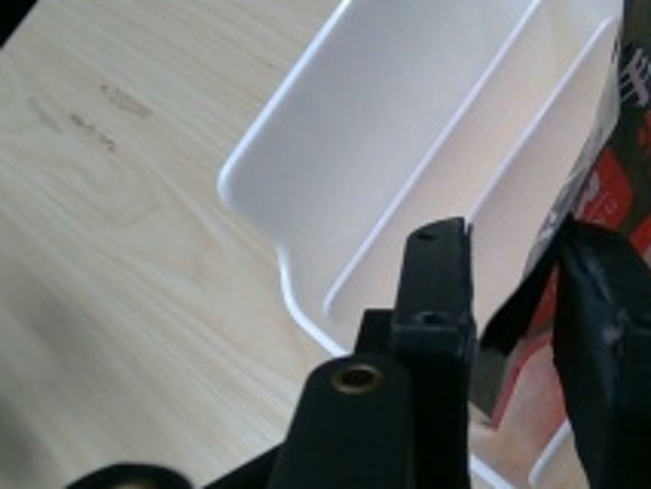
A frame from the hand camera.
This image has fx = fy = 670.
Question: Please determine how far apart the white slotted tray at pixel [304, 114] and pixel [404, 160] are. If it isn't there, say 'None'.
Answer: The distance is about 4.4 cm.

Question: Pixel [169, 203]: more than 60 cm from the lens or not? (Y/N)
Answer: N.

